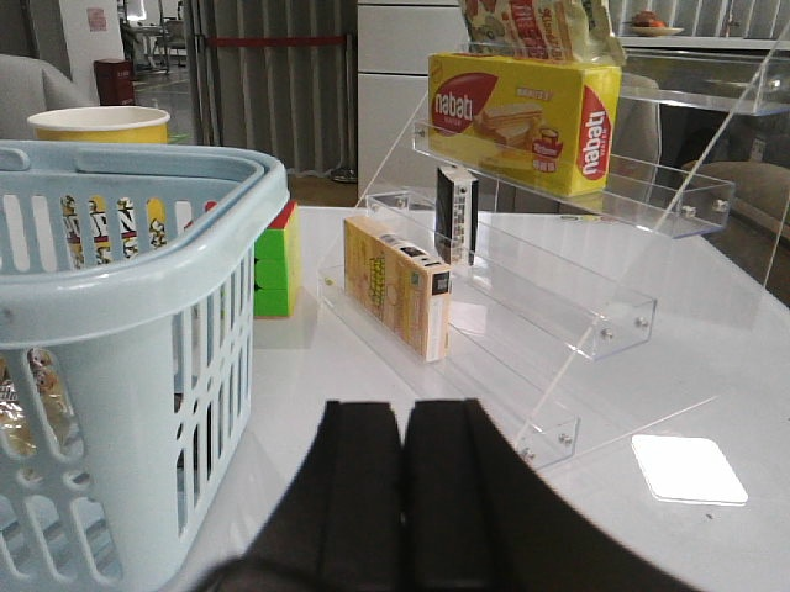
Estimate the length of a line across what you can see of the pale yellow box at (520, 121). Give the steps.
Actual size ≈ 9.2 cm
Opposite edges: (515, 180), (526, 60)
Size in pixels = sqrt((526 - 515)^2 + (180 - 60)^2) = 121 px
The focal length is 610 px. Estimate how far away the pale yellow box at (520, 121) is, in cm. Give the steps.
Depth = focal length * actual size / size in pixels = 610 * 9.2 / 121 = 46.4 cm
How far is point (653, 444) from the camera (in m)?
0.419
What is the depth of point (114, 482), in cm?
25.4
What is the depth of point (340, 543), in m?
0.075
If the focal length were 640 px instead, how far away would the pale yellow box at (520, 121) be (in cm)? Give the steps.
Depth = focal length * actual size / size in pixels = 640 * 9.2 / 121 = 48.7 cm
